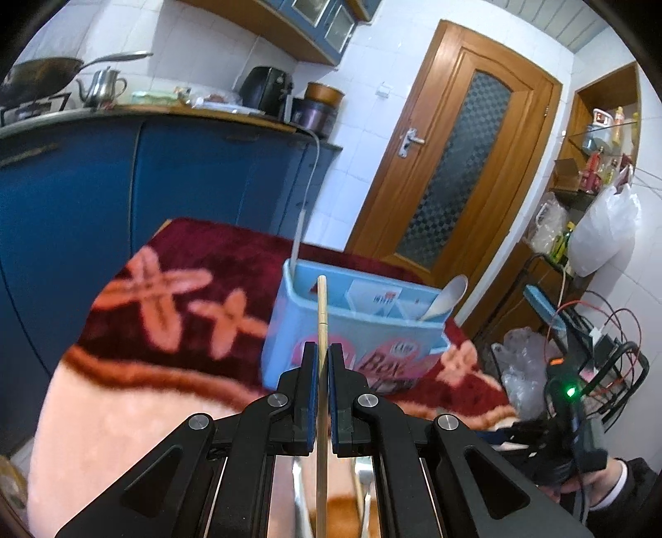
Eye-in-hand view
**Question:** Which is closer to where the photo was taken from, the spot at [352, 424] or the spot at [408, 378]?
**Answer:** Weighing the spot at [352, 424] against the spot at [408, 378] for camera distance, the nearer is the spot at [352, 424].

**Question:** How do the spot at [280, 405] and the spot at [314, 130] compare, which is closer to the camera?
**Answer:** In the depth comparison of the spot at [280, 405] and the spot at [314, 130], the closer one is the spot at [280, 405].

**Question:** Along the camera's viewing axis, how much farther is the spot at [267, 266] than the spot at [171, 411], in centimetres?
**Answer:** The camera's distance to the spot at [267, 266] is greater than its distance to the spot at [171, 411] by 22.9 cm.

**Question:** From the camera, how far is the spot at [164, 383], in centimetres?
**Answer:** The distance between the camera and the spot at [164, 383] comes out to 17.6 cm.

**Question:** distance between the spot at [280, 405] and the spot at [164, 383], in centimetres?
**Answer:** As the crow flies, the spot at [280, 405] to the spot at [164, 383] is 16.5 cm.

